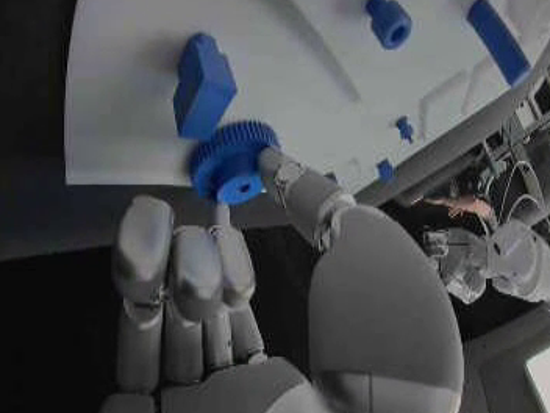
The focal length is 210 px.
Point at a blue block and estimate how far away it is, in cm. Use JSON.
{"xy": [207, 86], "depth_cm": 5.3}
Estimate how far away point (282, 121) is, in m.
0.12
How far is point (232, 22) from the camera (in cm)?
6.0
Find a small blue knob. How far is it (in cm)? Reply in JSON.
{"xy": [391, 24], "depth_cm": 4.8}
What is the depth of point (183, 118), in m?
0.06
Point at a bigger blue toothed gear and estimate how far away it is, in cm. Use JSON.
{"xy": [225, 168], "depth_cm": 11.5}
